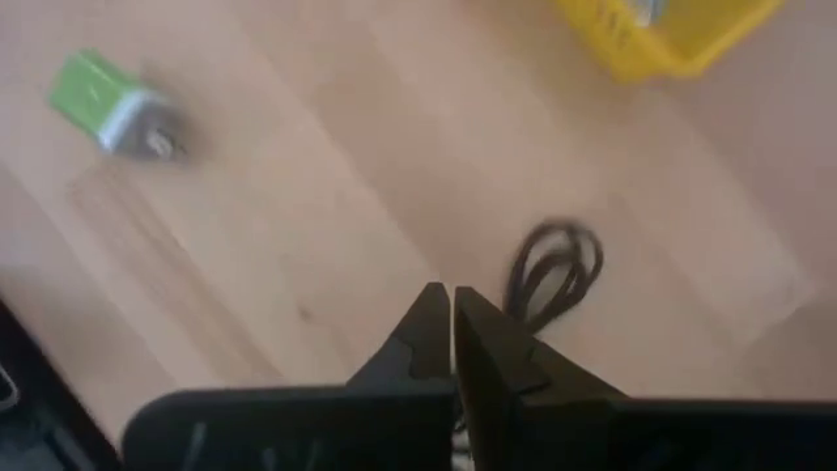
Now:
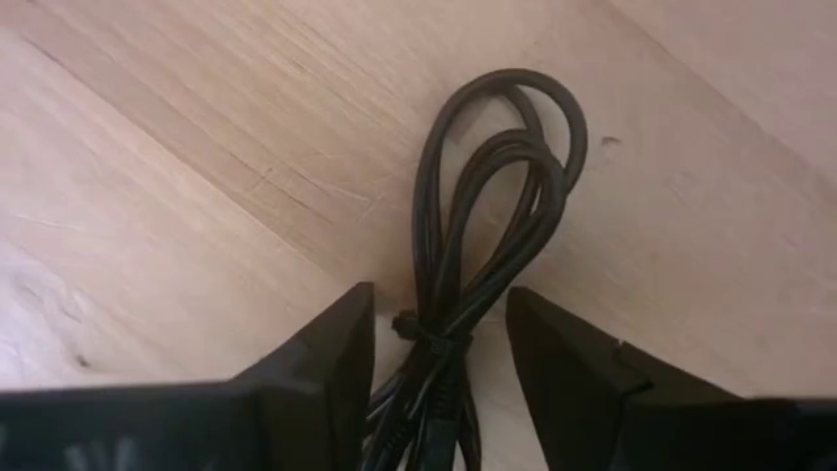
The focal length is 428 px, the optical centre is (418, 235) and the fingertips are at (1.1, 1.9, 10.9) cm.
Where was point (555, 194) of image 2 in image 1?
[582, 283]
